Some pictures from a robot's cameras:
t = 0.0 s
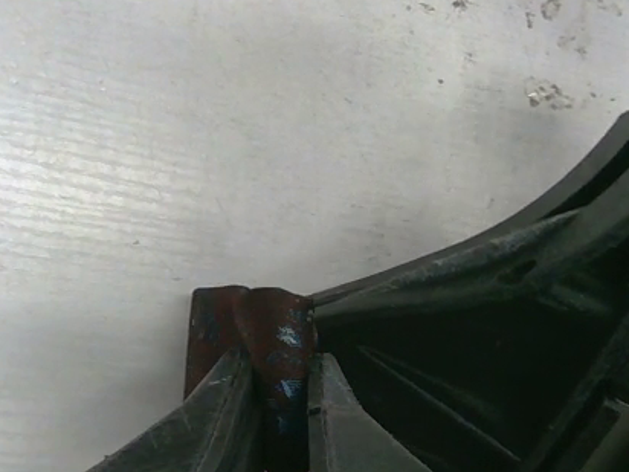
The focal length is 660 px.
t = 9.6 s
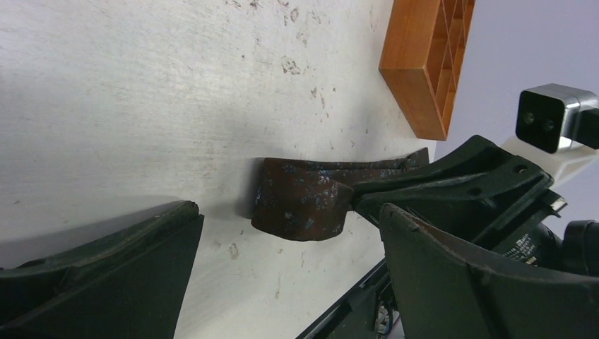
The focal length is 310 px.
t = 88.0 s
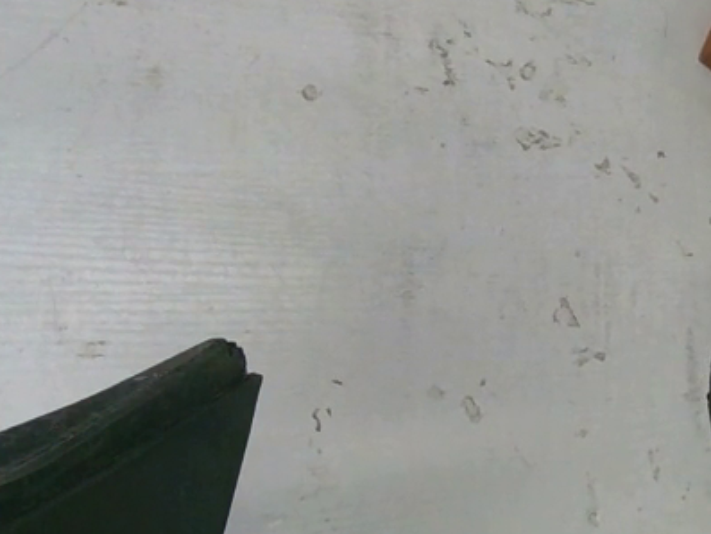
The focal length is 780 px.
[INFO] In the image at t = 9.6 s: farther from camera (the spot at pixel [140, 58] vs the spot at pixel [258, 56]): The spot at pixel [258, 56].
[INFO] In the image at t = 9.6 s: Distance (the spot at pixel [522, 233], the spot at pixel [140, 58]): 25.0 cm.
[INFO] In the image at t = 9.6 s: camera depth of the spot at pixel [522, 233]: 20.9 cm.
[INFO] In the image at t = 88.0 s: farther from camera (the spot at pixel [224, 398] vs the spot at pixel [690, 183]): The spot at pixel [690, 183].
